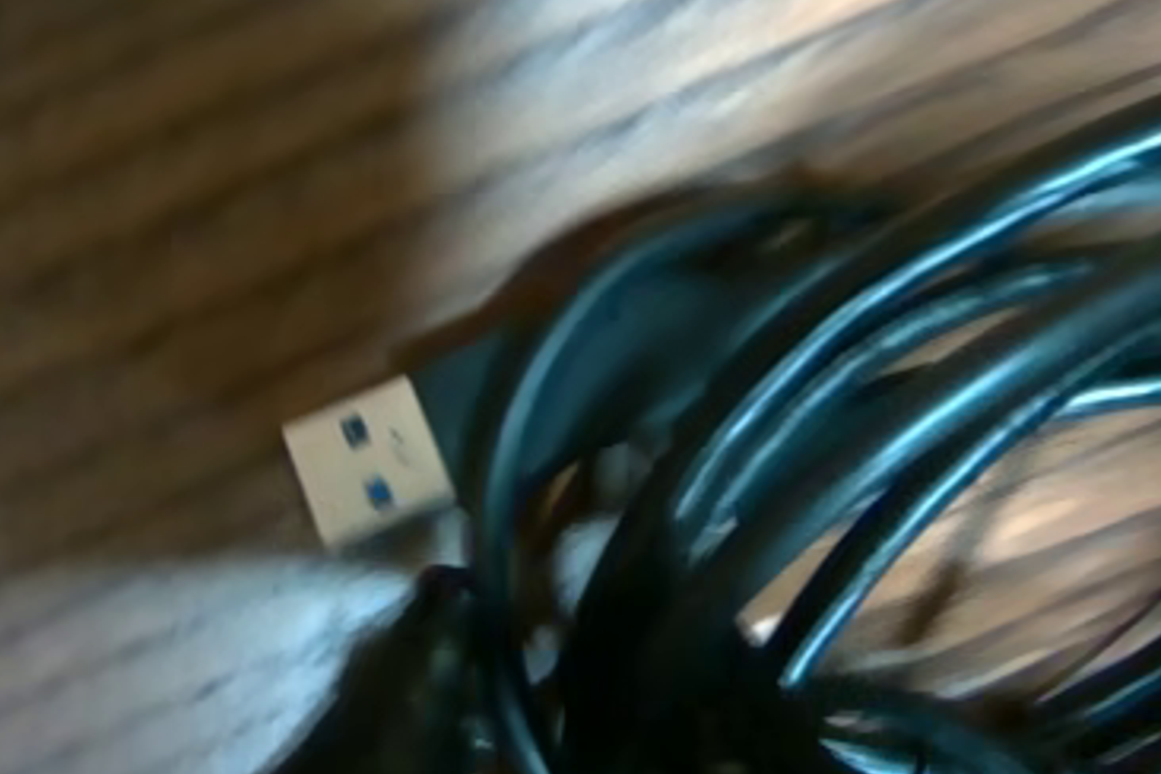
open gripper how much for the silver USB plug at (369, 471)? approx. 0.5 in
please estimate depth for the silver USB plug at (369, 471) approx. 3.9 in
